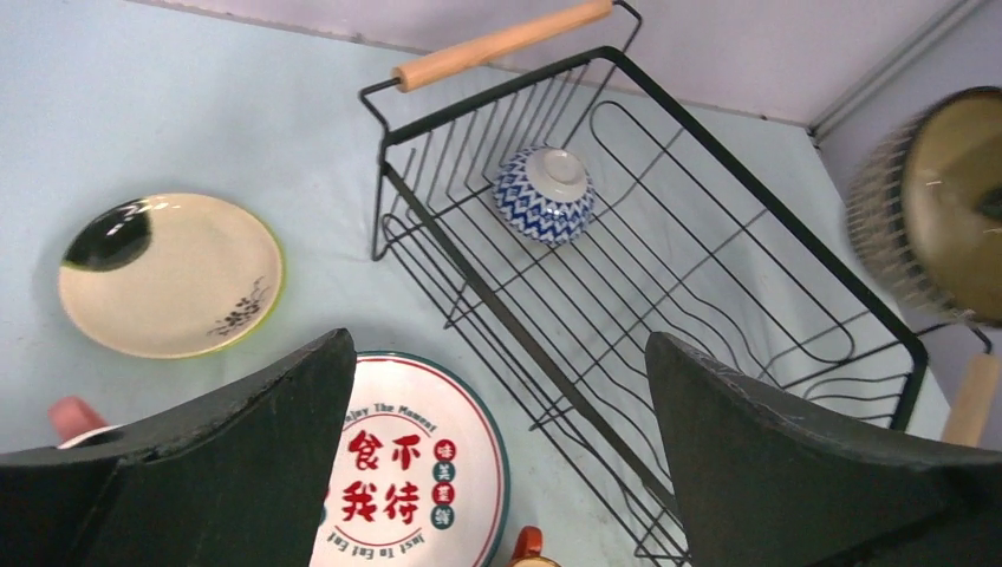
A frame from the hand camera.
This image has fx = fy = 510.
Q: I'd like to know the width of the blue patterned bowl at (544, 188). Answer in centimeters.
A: 10.4cm
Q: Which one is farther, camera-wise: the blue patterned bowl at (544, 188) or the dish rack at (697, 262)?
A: the dish rack
